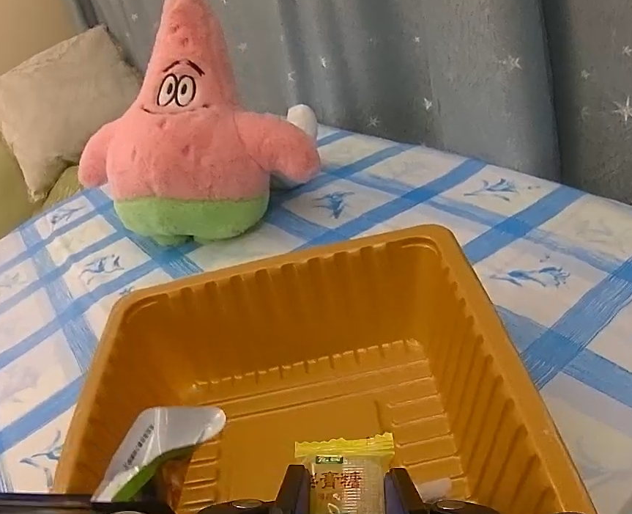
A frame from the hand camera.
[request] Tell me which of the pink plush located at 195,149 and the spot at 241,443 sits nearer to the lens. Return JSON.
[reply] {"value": "spot at 241,443"}
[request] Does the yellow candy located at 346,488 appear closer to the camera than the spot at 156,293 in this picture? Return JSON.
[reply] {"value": true}
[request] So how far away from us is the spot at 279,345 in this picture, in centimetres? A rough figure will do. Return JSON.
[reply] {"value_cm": 34}
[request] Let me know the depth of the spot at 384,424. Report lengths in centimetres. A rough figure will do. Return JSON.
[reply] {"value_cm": 28}
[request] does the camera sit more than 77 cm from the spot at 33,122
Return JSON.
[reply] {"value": true}
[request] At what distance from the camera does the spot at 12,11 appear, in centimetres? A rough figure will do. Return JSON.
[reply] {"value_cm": 141}
